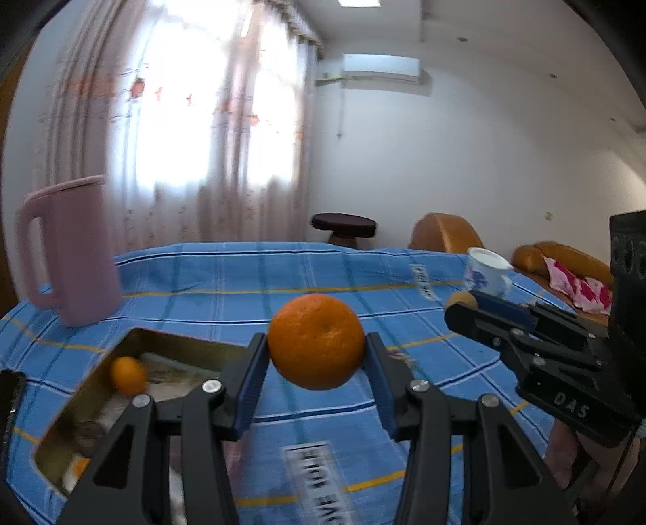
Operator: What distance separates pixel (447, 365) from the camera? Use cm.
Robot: About 26.3 centimetres.
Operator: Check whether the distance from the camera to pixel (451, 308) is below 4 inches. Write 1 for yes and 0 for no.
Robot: 0
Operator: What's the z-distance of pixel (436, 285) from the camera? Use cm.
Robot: Depth: 47.6 centimetres.
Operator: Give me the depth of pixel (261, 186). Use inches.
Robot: 69.9 inches.
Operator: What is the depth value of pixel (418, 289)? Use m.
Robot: Somewhere near 0.460 metres.
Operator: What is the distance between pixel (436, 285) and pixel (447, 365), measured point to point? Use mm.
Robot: approx 248 millimetres
